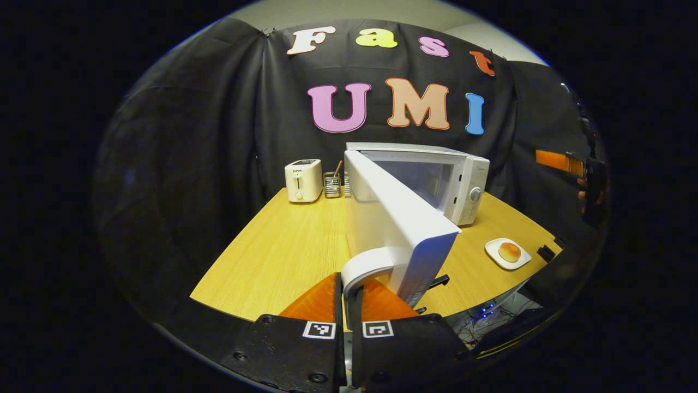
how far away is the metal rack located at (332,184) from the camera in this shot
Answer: ~69.6cm
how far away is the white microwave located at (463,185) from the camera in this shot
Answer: ~40.6cm
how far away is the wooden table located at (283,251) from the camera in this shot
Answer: ~38.1cm
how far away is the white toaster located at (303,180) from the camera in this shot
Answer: ~62.2cm
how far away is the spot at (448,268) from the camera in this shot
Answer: ~30.5cm
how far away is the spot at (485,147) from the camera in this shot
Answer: ~73.6cm
